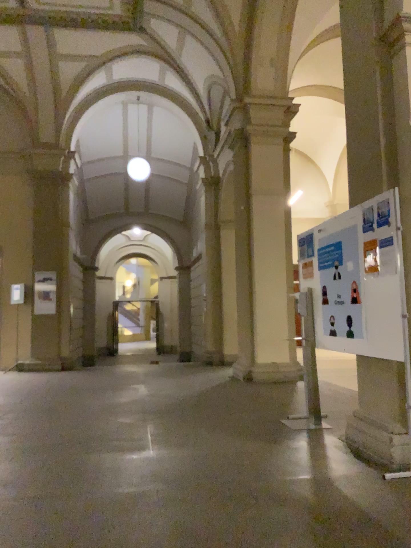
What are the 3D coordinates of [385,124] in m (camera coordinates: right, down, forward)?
(1.39, -1.11, 3.52)

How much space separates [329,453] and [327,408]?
1.48m

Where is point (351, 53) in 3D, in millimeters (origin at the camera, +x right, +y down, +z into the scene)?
(1266, -1854, 3951)

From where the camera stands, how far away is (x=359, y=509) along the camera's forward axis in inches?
99.3

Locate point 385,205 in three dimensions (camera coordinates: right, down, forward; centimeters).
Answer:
(134, -46, 339)

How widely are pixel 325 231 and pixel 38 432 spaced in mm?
3266

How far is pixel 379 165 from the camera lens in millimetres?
3514

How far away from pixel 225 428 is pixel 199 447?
65 centimetres

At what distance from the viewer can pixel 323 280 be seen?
4.35 m

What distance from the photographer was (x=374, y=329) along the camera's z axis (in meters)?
3.54

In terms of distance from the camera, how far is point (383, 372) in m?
3.52

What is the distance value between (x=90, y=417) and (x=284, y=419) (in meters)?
2.01

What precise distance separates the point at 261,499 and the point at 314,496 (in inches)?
12.5

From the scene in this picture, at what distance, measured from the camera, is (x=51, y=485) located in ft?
9.63

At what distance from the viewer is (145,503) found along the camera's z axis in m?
2.65

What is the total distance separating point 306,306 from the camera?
487cm

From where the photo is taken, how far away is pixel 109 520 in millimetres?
2447
